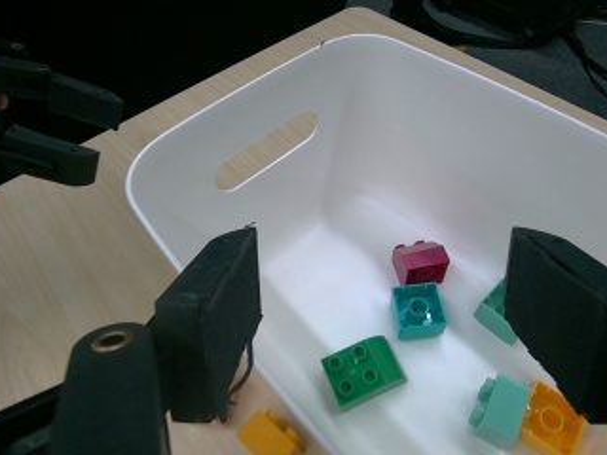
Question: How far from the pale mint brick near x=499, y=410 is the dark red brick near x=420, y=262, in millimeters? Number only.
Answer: 103

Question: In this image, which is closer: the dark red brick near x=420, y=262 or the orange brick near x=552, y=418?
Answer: orange brick

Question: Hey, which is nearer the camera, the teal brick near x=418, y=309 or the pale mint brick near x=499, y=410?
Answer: pale mint brick

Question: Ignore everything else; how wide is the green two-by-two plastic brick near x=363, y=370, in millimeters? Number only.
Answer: 44

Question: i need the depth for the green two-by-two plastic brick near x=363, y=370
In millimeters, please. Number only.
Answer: 258

